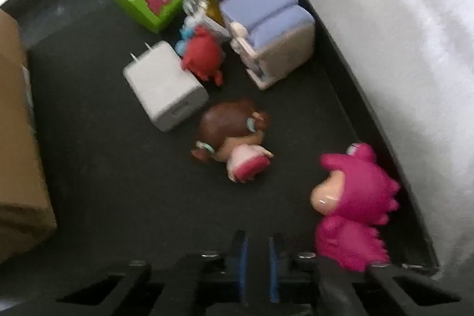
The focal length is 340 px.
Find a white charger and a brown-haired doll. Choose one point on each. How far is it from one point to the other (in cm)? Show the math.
White charger: pixel (169, 92), depth ≈ 18.5 cm
Brown-haired doll: pixel (231, 128), depth ≈ 16.7 cm
Gap across the image ≈ 4.4 cm
Depth gap = 18.5 − 16.7 = 1.8 cm
Straight-line distance = √(gap across the image² + depth gap²) = √(4.4² + 1.8²) = 4.8 cm
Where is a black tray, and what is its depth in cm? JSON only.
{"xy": [128, 192], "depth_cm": 18.8}
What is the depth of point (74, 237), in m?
0.184
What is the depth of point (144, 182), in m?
0.188
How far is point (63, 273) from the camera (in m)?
0.178
